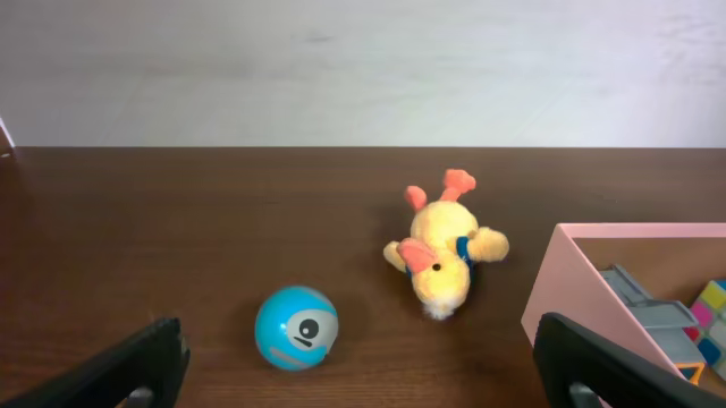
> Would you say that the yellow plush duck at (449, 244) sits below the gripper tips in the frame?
no
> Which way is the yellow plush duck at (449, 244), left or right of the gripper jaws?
right
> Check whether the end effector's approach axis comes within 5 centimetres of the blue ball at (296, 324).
no
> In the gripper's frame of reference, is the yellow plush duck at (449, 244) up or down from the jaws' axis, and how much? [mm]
down: 103 millimetres
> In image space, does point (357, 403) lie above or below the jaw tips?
below
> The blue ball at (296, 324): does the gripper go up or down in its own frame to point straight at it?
down
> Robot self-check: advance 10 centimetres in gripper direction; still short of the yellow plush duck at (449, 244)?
yes
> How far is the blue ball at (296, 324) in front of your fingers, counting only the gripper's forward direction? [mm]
around 110 millimetres
